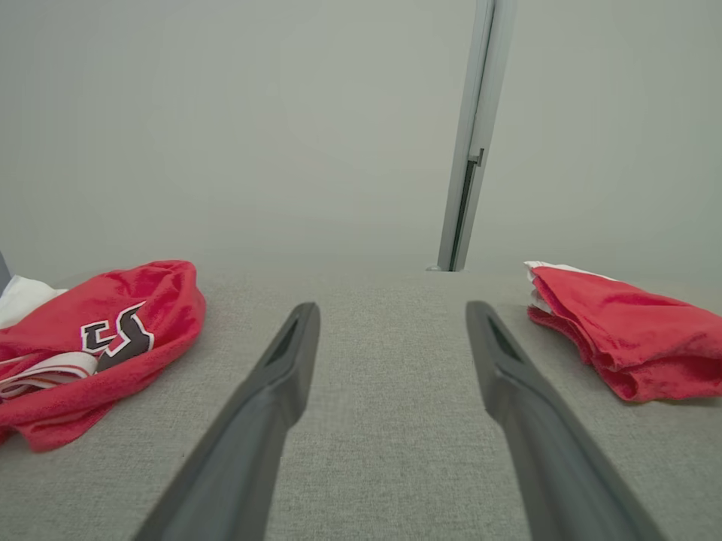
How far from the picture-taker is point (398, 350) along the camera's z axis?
31.5cm

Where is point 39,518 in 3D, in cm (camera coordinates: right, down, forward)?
(-16.7, 12.9, 19.1)

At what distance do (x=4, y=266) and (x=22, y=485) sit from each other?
865 mm

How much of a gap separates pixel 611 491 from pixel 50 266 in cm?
105.8

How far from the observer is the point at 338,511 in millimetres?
194

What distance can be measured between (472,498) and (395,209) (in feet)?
2.077

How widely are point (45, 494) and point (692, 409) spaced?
437mm

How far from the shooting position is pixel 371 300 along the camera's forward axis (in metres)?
0.401

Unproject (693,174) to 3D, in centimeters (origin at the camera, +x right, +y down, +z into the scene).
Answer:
(70.0, -20.6, 70.0)

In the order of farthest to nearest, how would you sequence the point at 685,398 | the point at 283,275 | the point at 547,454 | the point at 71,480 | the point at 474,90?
the point at 474,90
the point at 283,275
the point at 685,398
the point at 71,480
the point at 547,454

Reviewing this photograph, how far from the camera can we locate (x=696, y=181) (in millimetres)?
706

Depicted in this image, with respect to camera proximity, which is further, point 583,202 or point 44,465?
point 583,202

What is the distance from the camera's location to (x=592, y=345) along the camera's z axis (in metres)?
0.273

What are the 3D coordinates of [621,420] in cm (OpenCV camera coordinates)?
(19.2, 11.1, 24.6)

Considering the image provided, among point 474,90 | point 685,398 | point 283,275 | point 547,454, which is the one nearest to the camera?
point 547,454

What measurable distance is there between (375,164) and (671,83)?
0.585 meters

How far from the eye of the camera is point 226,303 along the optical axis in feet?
1.271

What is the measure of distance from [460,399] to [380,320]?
120 mm

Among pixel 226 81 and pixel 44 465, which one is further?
pixel 226 81

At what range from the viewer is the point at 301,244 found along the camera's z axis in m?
0.811

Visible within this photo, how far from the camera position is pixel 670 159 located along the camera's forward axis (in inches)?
27.25

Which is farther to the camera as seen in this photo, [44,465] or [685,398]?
[685,398]

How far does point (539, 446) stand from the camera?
60 millimetres
